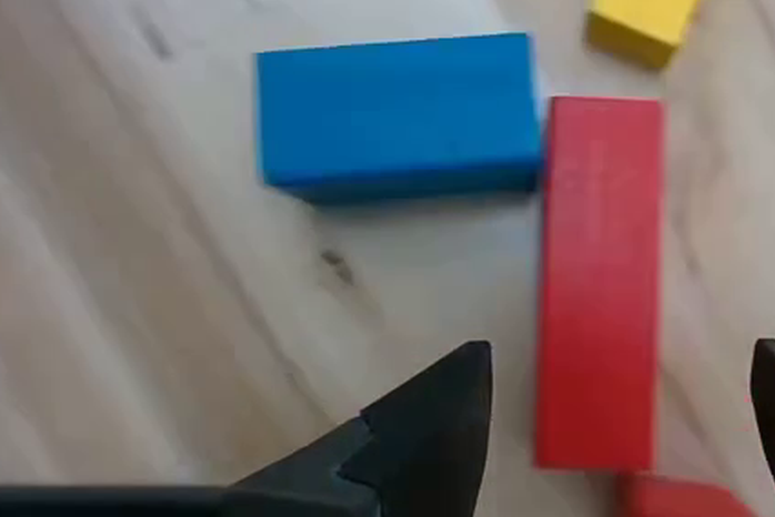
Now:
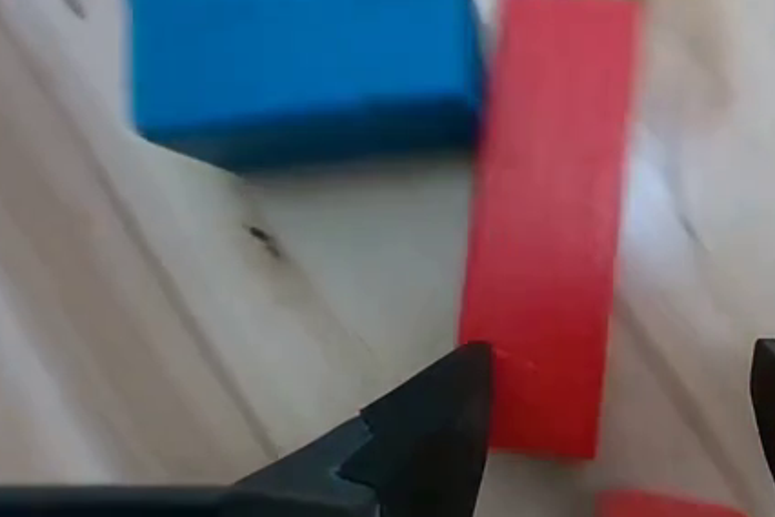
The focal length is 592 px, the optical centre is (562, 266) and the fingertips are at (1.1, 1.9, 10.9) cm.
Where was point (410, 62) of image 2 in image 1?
[493, 130]
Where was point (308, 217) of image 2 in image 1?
[379, 245]
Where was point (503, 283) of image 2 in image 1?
[561, 316]
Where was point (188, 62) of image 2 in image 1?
[308, 121]
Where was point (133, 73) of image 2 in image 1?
[260, 128]
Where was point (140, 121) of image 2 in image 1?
[267, 167]
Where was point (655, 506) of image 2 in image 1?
[660, 492]
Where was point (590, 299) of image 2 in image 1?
[636, 336]
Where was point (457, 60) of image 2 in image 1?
[529, 130]
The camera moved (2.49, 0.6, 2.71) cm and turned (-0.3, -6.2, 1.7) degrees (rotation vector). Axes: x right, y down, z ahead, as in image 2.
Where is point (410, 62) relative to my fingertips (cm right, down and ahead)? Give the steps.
Same point in image 1: (493, 130)
Lens distortion: small
Corrected for the turn = (493, 130) rotated by (0.3, 6.2, -1.7) degrees = (553, 129)
Parallax in x = 553 - 410 = 143 px
Pixels from centre = 553 - 562 = -9 px
Depth = (focal length * move right - pixels from centre * move ahead) / parallax = (592 * 2.49 - (-9) * 2.71) / 143 = (1474.08 - (-24.39)) / 143 = 1498.47 / 143 = 10.5 cm
Right of the camera = (x - centre x) * depth / focal length = (410 - 562) * 10.5 / 592 = -2.7 cm
Down from the camera = (y - centre y) * depth / focal length = (62 - 266) * 10.5 / 592 = -3.6 cm
From the fingertips = (right, down, depth) - fingertips = (-2.7, -3.6, 10.5) - (1.1, 1.9, 10.9) = (-3.8, -5.5, -0.4) cm
Would closing now pinch that exact spot? no
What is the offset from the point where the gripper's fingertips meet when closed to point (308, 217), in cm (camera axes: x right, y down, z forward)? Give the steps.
Same point in image 1: (379, 245)
Lens distortion: small
Corrected for the turn = (379, 245) rotated by (0.3, 6.2, -1.7) degrees = (447, 247)
Parallax in x = 447 - 308 = 139 px
Pixels from centre = 447 - 562 = -115 px
Depth = (focal length * move right - pixels from centre * move ahead) / parallax = (592 * 2.49 - (-115) * 2.71) / 139 = (1474.08 - (-311.65)) / 139 = 1785.73 / 139 = 12.8 cm
Right of the camera = (x - centre x) * depth / focal length = (308 - 562) * 12.8 / 592 = -5.5 cm
Down from the camera = (y - centre y) * depth / focal length = (217 - 266) * 12.8 / 592 = -1.1 cm
From the fingertips = (right, down, depth) - fingertips = (-5.5, -1.1, 12.8) - (1.1, 1.9, 10.9) = (-6.6, -3.0, 1.9) cm
Would closing now pinch that exact spot? no
